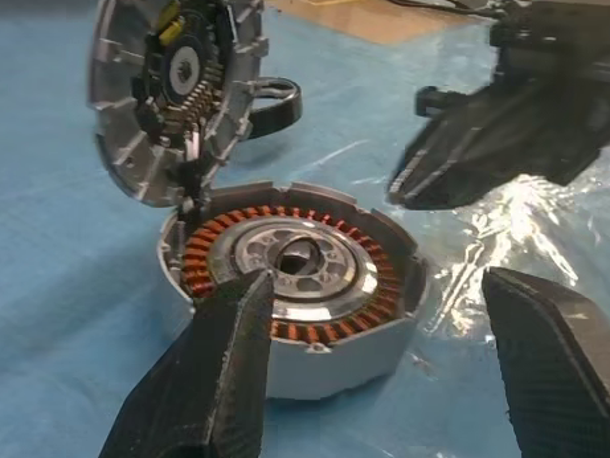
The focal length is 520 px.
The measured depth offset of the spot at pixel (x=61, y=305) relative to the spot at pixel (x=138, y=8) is 4 centimetres.
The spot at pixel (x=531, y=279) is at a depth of 9 centimetres.
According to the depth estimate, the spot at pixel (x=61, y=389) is 16 centimetres from the camera.
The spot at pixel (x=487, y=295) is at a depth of 10 centimetres.
